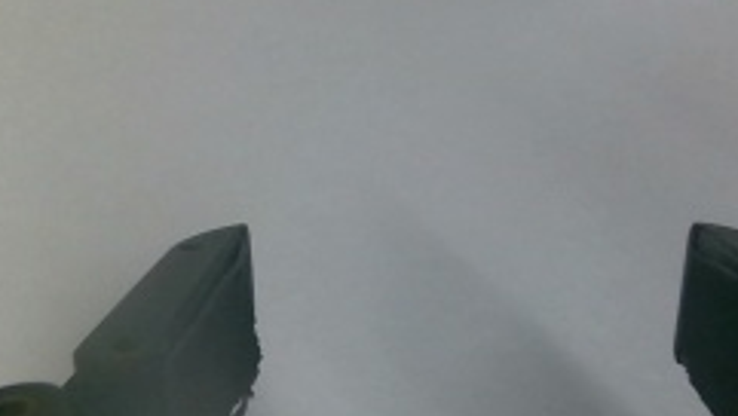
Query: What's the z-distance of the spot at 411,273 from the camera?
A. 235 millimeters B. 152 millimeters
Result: B. 152 millimeters
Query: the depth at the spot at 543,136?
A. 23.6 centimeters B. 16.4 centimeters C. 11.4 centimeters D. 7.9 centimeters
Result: B. 16.4 centimeters
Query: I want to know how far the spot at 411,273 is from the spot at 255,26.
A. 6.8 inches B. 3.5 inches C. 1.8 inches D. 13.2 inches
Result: B. 3.5 inches
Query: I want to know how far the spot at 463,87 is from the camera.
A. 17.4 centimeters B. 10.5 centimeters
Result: A. 17.4 centimeters
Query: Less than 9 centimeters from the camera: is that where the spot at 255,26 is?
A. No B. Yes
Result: A. No
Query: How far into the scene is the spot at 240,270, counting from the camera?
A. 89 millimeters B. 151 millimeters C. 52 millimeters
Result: A. 89 millimeters
